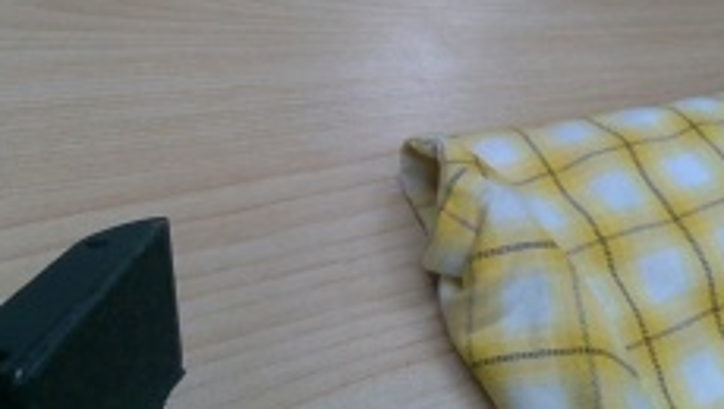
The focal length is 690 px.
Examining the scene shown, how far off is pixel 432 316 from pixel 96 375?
13.0 centimetres

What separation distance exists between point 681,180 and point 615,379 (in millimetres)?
79

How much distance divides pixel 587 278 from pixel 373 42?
0.139 metres

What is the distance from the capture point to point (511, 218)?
0.183 m

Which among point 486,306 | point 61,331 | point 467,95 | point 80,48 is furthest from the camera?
point 467,95

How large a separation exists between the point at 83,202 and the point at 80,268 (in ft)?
0.423

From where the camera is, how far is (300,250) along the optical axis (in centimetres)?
19.9

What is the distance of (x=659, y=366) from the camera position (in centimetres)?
17.7

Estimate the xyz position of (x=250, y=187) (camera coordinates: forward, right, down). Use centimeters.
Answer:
(21.2, -3.4, -0.5)

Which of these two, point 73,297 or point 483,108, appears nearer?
point 73,297

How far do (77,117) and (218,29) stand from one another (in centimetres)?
6.9

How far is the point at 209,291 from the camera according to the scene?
0.185 m

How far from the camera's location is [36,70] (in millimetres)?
231

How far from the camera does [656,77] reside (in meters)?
0.297

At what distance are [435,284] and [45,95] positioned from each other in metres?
0.139

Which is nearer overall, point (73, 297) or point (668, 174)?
point (73, 297)

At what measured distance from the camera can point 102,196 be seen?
201 mm

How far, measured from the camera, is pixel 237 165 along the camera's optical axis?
218 millimetres

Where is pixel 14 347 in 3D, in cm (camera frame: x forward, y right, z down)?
(6.4, -3.2, 1.3)

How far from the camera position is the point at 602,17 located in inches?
12.75

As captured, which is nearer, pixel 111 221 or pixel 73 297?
pixel 73 297

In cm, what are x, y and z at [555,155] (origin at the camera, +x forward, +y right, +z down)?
(21.3, 6.1, -1.5)

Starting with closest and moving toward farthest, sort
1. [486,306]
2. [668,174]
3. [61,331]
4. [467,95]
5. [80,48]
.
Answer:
[61,331] < [486,306] < [668,174] < [80,48] < [467,95]
